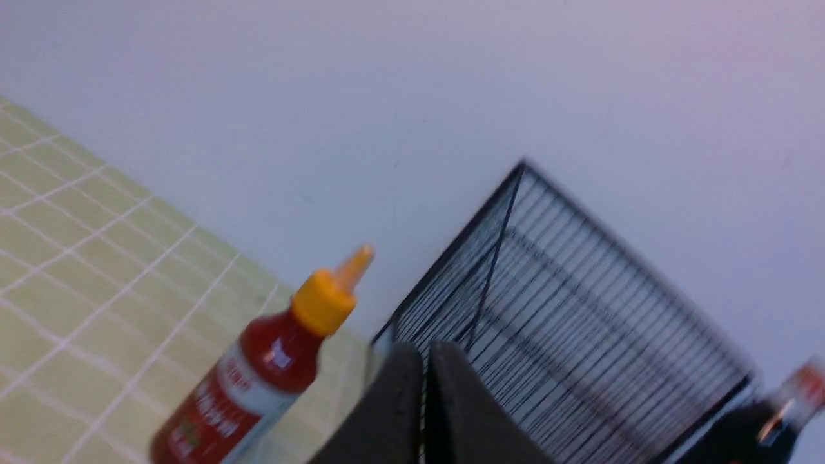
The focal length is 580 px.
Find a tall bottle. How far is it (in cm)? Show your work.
Pixel: (265, 371)
Endpoints: (240, 336), (303, 390)
Apparent size = √((303 − 240)² + (390 − 336)²) = 83 px
Real size ≈ 4.7 cm
Depth = focal length × real size ÷ apparent size = 580 × 4.7 ÷ 83 = 32.8 cm
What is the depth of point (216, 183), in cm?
57.7
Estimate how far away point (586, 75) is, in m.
0.534
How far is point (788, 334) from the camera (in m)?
0.650
